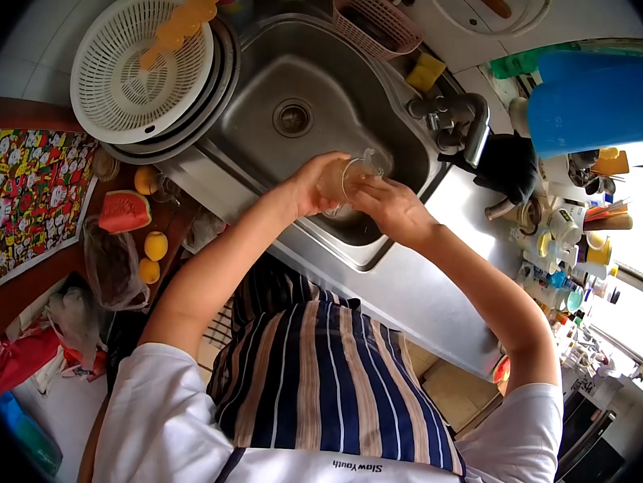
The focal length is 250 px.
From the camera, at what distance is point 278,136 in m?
0.600

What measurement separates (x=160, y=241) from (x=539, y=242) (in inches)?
39.10

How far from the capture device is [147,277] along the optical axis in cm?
52.1

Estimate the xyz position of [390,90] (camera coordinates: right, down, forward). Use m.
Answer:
(0.147, -0.324, 0.447)

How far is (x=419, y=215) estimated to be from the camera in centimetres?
32.5

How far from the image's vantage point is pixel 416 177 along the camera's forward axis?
0.561 m

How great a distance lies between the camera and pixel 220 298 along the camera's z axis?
0.956ft

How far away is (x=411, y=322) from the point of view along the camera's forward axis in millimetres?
632

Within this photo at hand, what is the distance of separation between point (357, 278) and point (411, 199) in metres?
0.282

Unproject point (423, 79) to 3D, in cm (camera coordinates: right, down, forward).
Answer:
(21.5, -34.4, 41.0)

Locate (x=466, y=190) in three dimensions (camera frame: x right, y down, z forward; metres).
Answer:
(0.652, -0.226, 0.960)

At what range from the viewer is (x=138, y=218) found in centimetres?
46.1

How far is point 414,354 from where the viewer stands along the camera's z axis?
5.813ft

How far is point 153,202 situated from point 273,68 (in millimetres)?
460

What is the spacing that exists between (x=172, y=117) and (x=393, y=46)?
17.57 inches

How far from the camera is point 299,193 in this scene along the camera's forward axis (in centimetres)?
34.2
